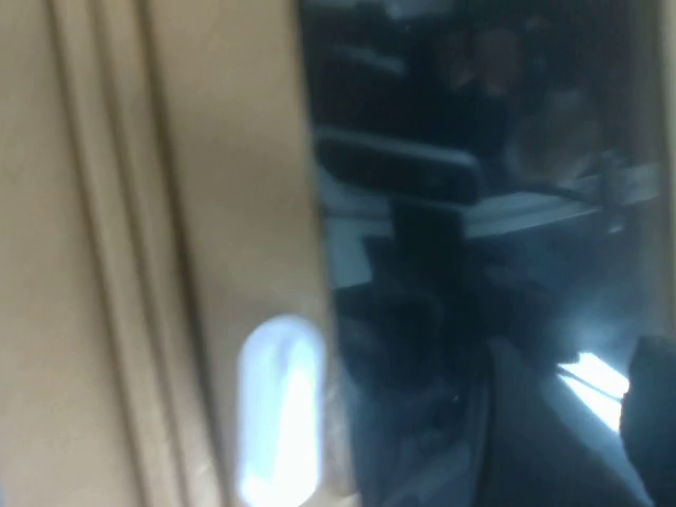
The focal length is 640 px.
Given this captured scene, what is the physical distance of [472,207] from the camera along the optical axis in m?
0.154

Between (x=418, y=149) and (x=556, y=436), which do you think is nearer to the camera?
(x=556, y=436)

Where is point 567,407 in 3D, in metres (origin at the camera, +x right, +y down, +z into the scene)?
(0.058, 0.036, 0.158)

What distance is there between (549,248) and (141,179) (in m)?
0.097

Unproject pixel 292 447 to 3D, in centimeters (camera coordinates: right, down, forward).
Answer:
(-0.8, 4.1, 13.9)

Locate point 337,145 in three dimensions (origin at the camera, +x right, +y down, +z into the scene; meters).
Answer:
(0.002, -0.026, 0.145)

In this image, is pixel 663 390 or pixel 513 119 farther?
pixel 513 119

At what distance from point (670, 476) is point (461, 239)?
0.068m

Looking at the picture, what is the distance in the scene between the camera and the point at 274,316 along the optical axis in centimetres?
13.9

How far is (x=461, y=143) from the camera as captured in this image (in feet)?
0.498

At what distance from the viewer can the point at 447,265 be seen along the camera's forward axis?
0.153 meters

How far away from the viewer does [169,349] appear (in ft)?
0.434

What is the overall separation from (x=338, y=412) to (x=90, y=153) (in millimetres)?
77

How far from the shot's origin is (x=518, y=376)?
0.314ft

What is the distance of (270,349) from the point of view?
13.7cm

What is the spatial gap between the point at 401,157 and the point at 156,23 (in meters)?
0.060

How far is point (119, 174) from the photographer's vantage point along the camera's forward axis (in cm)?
12.7

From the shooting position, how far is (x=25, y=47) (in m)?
0.121

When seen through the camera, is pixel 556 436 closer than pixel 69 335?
Yes

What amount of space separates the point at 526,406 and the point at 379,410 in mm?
66

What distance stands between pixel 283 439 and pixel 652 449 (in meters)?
0.071
